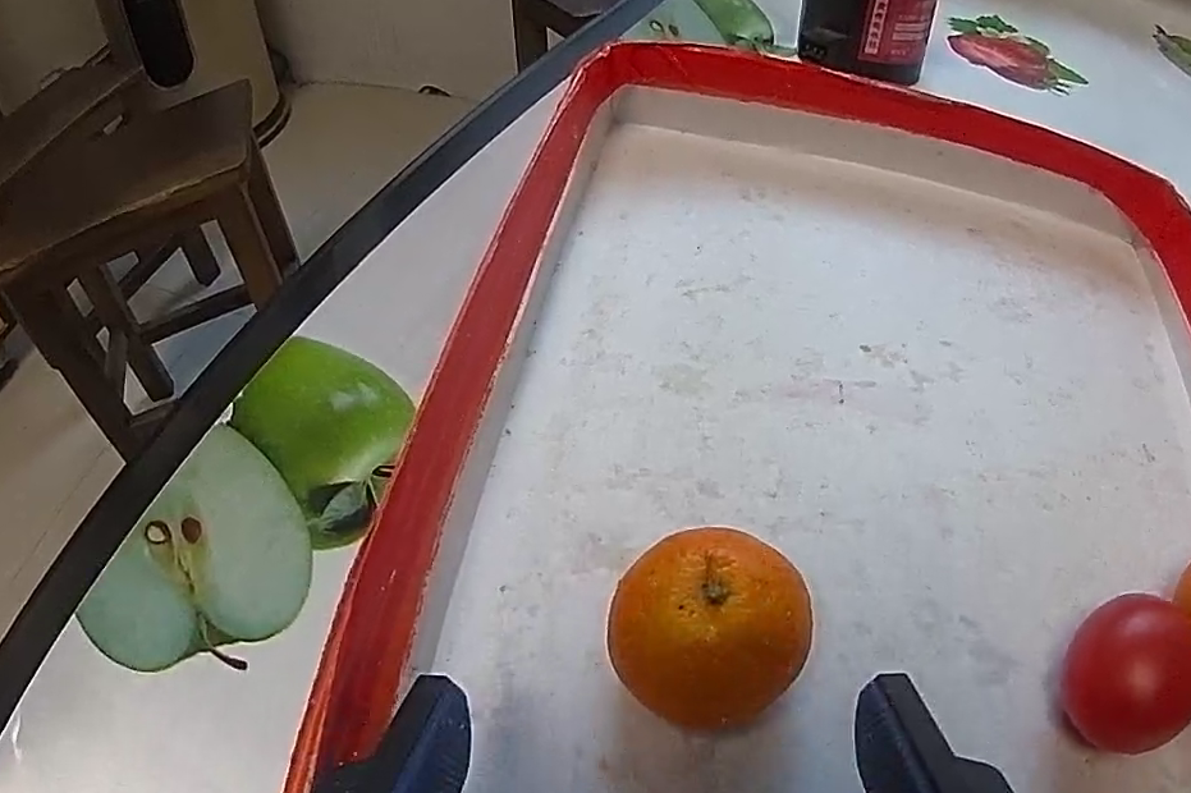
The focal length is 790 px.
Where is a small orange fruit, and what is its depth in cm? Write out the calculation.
Location: (710, 619)
Endpoints: (637, 698), (781, 554)
Apparent span = sqrt((781 - 637)^2 + (698 - 554)^2) = 204 px
True span ≈ 3.5 cm
Depth = focal length * true span / apparent span = 790 * 3.5 / 204 = 13.6 cm
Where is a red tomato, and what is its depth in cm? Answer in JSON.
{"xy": [1136, 660], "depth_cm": 12.8}
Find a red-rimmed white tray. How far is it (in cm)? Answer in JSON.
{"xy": [938, 348], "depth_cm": 20.1}
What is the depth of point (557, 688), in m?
0.15
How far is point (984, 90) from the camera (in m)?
0.31
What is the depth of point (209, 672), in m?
0.14
